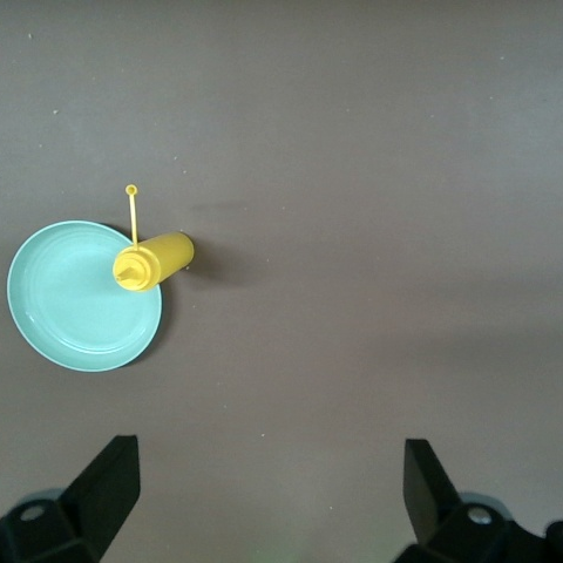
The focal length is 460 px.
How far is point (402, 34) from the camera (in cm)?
52.9
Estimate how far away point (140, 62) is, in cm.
54.3
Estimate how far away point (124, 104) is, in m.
0.55
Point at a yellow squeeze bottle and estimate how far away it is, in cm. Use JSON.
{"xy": [147, 263], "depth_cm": 44.2}
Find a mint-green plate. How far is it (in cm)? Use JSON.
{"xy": [89, 325], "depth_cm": 59.7}
